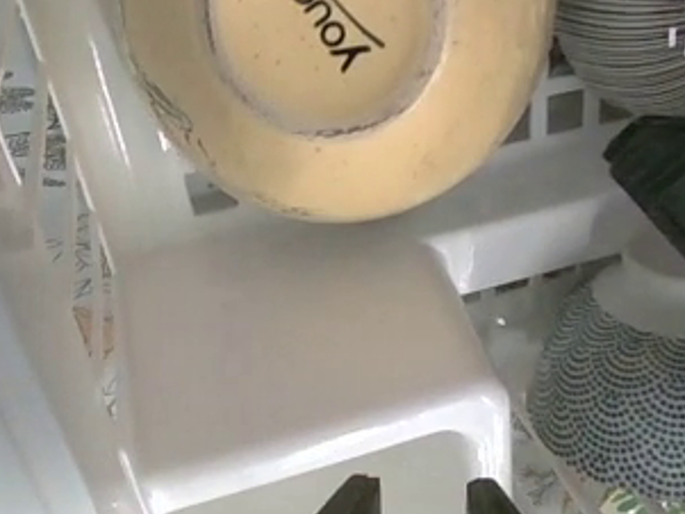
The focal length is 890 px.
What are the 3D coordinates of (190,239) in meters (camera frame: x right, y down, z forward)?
(-0.048, -0.005, 0.292)

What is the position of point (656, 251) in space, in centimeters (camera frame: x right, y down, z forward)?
(10.0, -0.2, 27.7)

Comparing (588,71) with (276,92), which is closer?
(276,92)

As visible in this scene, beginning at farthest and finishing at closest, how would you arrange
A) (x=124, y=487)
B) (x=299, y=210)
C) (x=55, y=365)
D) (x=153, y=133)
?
1. (x=153, y=133)
2. (x=299, y=210)
3. (x=124, y=487)
4. (x=55, y=365)

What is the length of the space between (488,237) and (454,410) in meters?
0.076

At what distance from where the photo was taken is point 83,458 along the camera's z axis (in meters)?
0.154

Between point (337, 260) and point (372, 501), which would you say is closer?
point (372, 501)

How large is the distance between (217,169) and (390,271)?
0.078 meters

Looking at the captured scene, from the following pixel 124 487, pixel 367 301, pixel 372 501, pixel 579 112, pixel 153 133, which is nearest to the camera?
pixel 372 501

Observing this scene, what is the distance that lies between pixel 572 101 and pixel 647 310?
0.080 meters

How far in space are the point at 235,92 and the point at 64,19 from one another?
0.098m

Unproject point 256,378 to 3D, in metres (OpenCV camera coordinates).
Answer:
(-0.022, 0.032, 0.233)

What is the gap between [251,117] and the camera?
0.187 m

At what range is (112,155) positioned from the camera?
0.920 ft

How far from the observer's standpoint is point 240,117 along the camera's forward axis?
0.187m

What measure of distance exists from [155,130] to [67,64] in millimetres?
30

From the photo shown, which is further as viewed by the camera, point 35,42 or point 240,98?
point 35,42

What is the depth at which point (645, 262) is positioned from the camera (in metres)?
0.273

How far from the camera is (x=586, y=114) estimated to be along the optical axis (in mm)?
306

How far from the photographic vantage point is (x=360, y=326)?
246 millimetres

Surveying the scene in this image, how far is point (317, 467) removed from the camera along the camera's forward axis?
0.717ft

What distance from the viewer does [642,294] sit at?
26.8cm

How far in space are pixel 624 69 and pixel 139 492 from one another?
0.609 ft
